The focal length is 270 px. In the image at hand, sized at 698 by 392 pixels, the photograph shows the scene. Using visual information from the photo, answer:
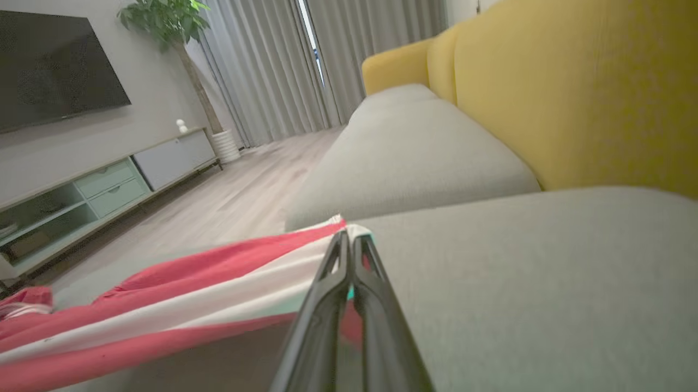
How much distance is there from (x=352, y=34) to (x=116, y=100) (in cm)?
245.4

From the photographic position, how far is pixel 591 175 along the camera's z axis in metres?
0.437

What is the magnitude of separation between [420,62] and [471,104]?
155.5 centimetres

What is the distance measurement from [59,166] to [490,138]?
106.56 inches

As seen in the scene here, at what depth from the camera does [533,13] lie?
49.3 centimetres

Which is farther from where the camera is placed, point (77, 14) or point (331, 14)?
point (331, 14)

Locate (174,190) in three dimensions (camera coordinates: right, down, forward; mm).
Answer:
(-1778, -281, 2712)

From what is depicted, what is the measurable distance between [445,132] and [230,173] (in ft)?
8.034

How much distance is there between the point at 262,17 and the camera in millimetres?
3106

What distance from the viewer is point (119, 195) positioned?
1.899 metres

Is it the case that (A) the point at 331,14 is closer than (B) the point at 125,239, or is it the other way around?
(B) the point at 125,239

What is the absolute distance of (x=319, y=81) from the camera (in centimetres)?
337.1

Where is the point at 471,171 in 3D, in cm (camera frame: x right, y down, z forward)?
(24.4, -9.2, 53.5)

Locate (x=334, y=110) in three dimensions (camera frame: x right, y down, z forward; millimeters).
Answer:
(-199, -1404, 3494)

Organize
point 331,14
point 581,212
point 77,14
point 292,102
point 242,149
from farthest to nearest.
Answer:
point 242,149 → point 292,102 → point 331,14 → point 77,14 → point 581,212

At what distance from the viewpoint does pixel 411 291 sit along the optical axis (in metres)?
0.254

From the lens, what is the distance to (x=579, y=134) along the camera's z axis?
42.5 cm

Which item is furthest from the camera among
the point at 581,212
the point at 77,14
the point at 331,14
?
the point at 331,14

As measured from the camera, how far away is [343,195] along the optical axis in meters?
0.595

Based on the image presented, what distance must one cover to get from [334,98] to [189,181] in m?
1.983

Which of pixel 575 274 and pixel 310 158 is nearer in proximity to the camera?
pixel 575 274

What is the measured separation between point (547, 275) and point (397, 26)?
351.9 cm

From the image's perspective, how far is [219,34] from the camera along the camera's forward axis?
325.0 centimetres
